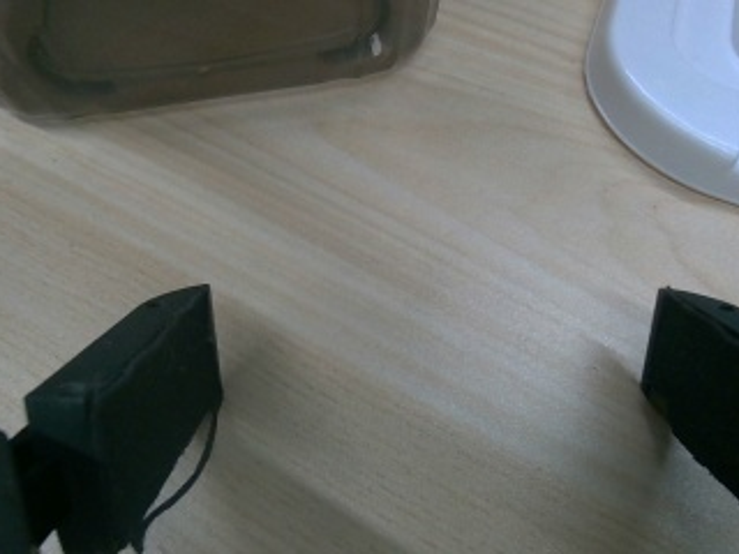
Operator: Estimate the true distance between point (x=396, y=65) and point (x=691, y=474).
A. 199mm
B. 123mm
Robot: B. 123mm
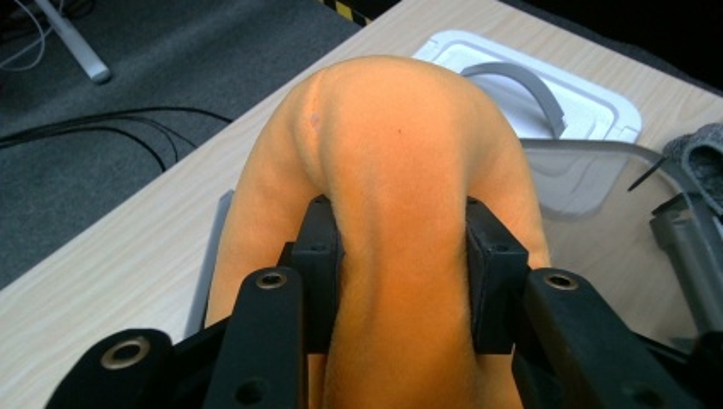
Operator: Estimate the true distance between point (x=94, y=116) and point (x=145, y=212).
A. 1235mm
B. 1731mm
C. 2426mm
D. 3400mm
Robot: A. 1235mm
